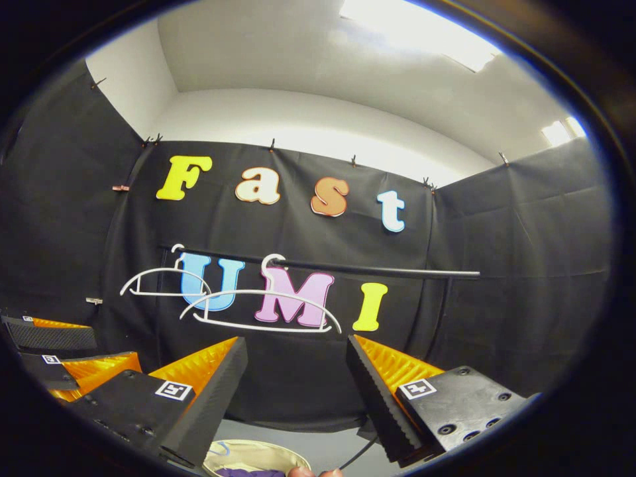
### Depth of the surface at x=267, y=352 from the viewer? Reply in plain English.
87.1 centimetres, roughly.

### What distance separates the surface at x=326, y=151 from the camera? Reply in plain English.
123.7 centimetres.

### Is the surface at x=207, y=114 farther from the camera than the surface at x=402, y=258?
Yes

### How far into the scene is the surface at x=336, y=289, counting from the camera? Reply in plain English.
Estimated at 101.8 centimetres.

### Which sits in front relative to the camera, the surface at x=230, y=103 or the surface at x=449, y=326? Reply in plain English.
It looks like the surface at x=449, y=326 is nearer.

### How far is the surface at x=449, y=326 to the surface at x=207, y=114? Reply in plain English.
Close to 243.7 centimetres.

